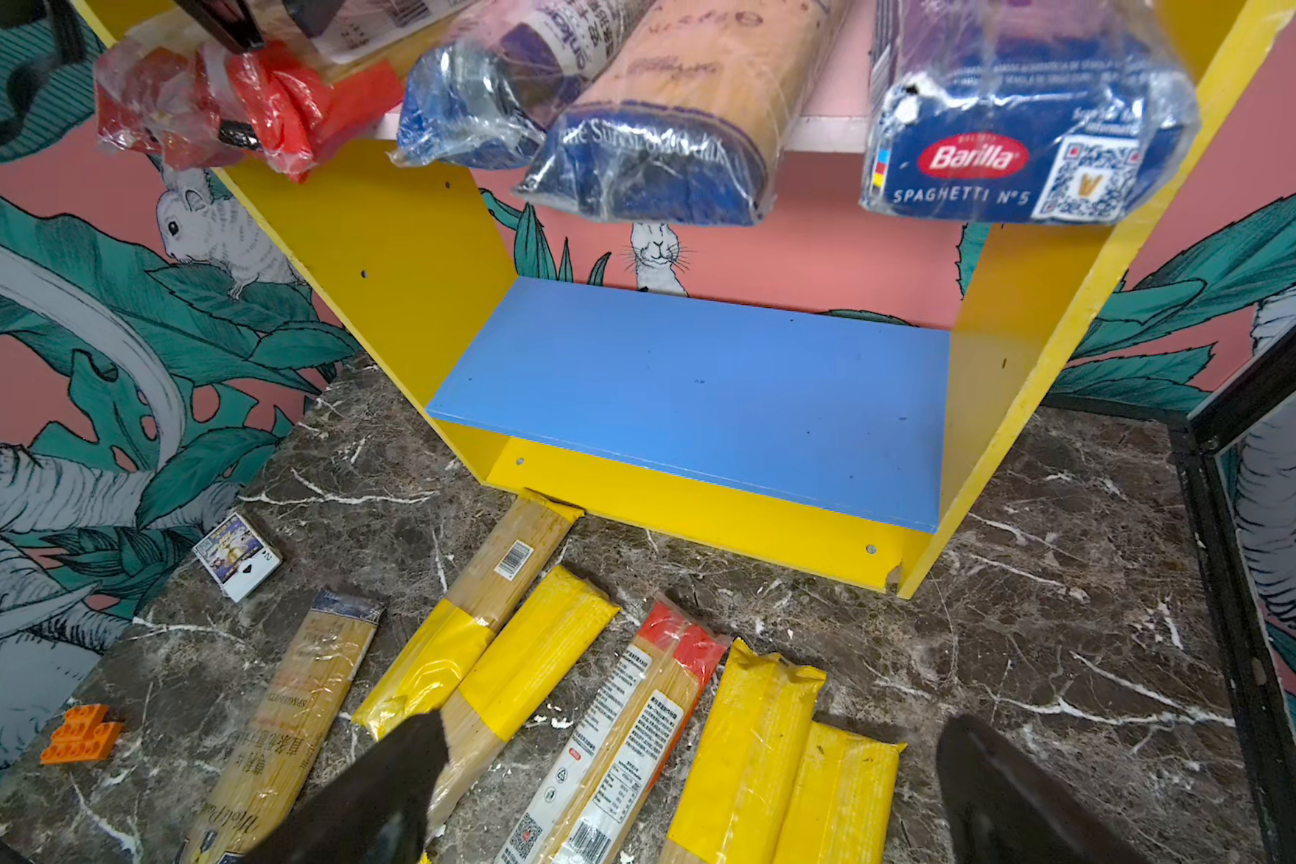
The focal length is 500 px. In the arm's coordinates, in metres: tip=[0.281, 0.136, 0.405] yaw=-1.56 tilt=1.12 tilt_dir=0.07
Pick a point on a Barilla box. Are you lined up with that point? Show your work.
Barilla box: pixel (1021, 164)
Spot straight below the gripper: (746, 827)
Gap right in the picture ≈ 0.090 m
Gap up in the picture ≈ 0.117 m
Picture right, in the arm's axes = (cos(yaw), sin(yaw)) = (cos(-1.56), sin(-1.56)) = (0.011, -1.000)
Picture up, in the arm's axes = (-sin(yaw), cos(yaw)) = (1.000, 0.011)
Move = gap right · picture right + gap up · picture up = 0.090 · (0.011, -1.000) + 0.117 · (1.000, 0.011) = (0.118, -0.089) m
Goal = tip + move = (0.281, 0.136) + (0.118, -0.089) = (0.399, 0.047) m
Distance to move = √(0.118² + (-0.089)²) = 0.148 m
Lined up (within 0.02 m)? 0.148 ≥ 0.02, so no
